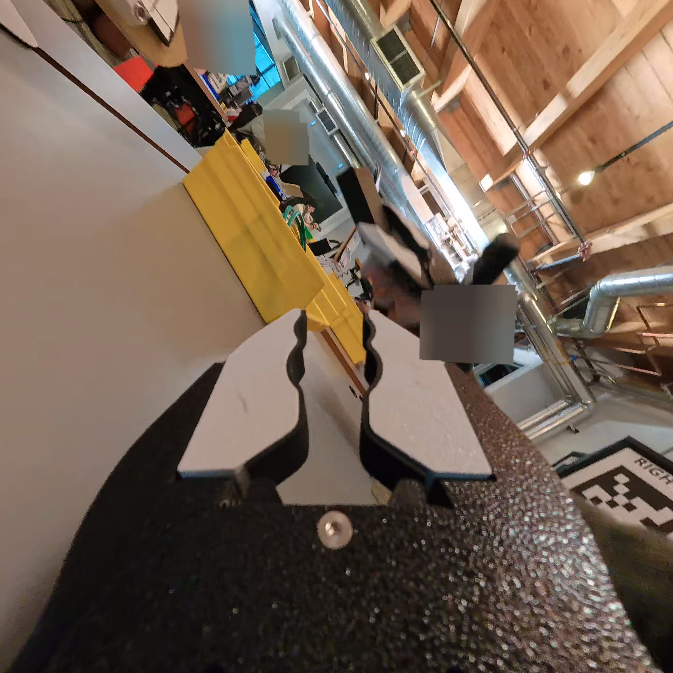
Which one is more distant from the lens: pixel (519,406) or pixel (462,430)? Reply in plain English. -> Looking at pixel (519,406) and pixel (462,430), the one further back is pixel (519,406).
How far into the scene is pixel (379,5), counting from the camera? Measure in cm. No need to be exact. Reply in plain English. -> The z-distance from the camera to pixel (379,5) is 388 cm.
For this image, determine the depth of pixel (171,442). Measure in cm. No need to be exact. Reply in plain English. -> Measured from the camera, pixel (171,442) is 7 cm away.
